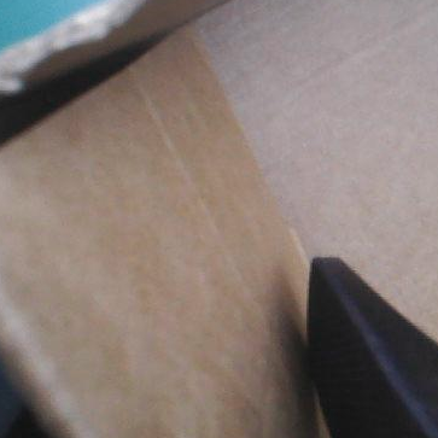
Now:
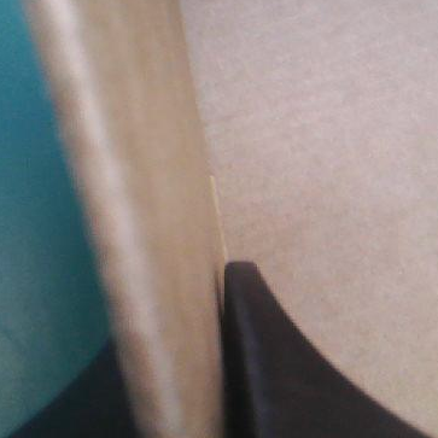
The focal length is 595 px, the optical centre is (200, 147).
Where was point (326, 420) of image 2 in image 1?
on the gripper
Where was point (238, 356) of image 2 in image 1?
on the gripper
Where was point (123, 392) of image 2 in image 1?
on the gripper
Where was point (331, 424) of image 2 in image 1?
on the gripper
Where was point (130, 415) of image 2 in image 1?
on the gripper
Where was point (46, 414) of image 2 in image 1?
on the gripper
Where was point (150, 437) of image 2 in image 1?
on the gripper
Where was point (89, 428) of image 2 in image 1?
on the gripper
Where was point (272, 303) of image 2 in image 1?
on the gripper
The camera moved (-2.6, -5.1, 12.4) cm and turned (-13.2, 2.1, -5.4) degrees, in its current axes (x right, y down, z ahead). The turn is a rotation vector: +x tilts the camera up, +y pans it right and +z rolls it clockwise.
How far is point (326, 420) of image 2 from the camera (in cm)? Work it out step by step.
Match in image 1: it moves with the camera, so can't triangulate
Estimated depth ≈ 6.6 cm
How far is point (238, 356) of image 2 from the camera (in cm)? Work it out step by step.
Match in image 1: it moves with the camera, so can't triangulate
Estimated depth ≈ 8.5 cm
